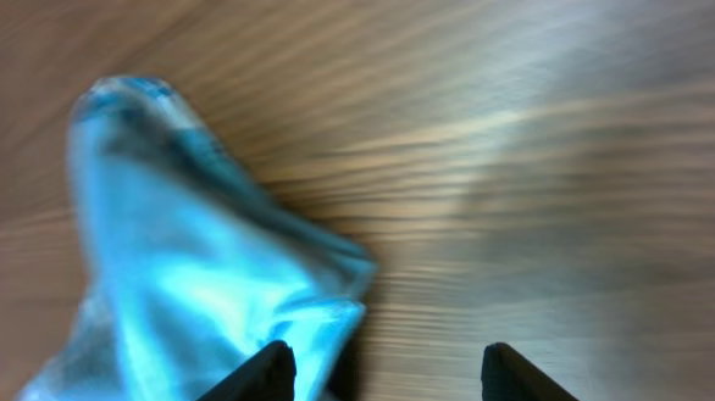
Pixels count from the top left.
the blue fabric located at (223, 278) camera range (cm) = 18.4
the blue fabric horizontal offset from tool tip (cm; use signs: + is right) = -7.7
